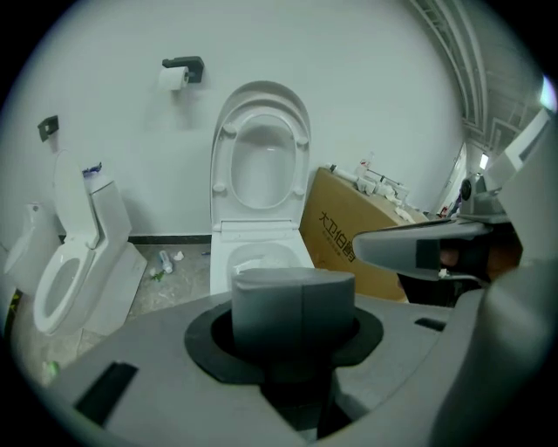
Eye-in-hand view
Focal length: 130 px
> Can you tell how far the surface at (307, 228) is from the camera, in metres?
about 0.956m
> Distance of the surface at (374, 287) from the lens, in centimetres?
about 44.7cm
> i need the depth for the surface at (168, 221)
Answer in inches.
about 30.1in
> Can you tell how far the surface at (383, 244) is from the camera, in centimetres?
about 8.2cm
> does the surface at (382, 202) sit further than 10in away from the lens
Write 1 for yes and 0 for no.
1
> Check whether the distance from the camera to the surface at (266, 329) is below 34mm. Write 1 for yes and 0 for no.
0
